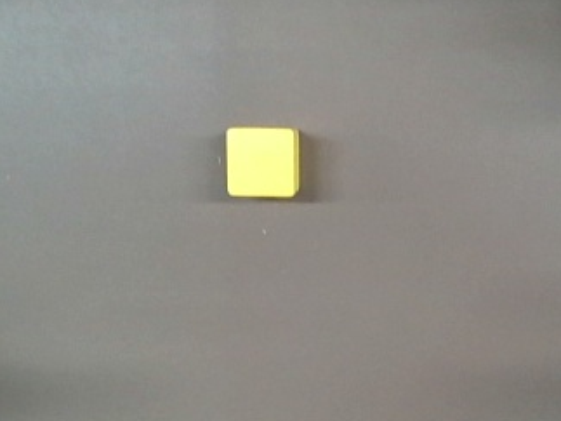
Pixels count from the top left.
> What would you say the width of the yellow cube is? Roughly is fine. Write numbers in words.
Five centimetres
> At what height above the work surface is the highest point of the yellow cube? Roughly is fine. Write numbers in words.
Five centimetres
